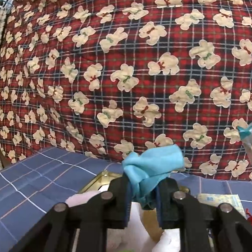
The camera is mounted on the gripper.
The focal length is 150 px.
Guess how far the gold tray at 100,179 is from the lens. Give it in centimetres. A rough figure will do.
32 cm
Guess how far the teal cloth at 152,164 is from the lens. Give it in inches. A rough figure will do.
4 in
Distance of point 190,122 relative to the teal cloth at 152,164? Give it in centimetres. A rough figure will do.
30 cm
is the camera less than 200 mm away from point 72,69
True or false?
False
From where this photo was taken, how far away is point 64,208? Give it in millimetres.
69 mm
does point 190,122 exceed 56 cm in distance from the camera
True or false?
False
